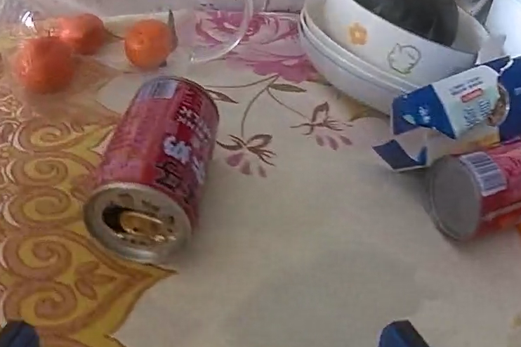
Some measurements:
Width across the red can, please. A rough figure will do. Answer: Roughly 5 cm.
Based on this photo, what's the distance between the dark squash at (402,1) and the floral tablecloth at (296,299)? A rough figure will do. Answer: Roughly 22 cm.
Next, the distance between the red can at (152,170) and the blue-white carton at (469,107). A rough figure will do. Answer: Roughly 18 cm.
